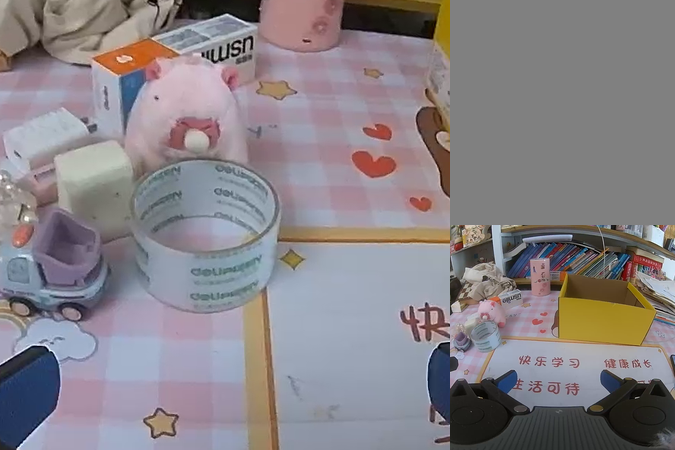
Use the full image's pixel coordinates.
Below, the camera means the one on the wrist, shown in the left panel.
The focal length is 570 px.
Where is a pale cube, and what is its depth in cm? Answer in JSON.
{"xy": [96, 182], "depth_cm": 31.3}
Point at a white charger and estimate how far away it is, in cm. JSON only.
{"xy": [43, 140], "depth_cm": 37.4}
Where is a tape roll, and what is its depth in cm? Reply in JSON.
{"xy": [207, 232], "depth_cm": 35.4}
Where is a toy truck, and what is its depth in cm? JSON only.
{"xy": [55, 270], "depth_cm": 27.4}
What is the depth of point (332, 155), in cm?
42.5
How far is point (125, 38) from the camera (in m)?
0.528
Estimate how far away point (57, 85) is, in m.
0.484
